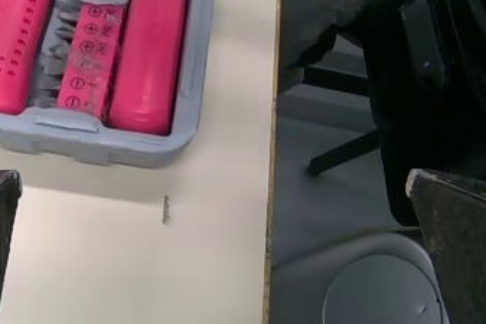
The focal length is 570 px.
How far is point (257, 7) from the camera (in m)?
0.25
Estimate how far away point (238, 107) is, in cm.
22.5
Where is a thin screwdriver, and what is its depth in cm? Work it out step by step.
Pixel: (152, 49)
Opposite edges: (131, 1), (185, 9)
Size in pixels = sqrt((185 - 131)**2 + (9 - 1)**2) = 55 px
Actual size ~ 2.1 cm
Depth = focal length * actual size / size in pixels = 570 * 2.1 / 55 = 21.8 cm
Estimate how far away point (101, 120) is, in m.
0.20
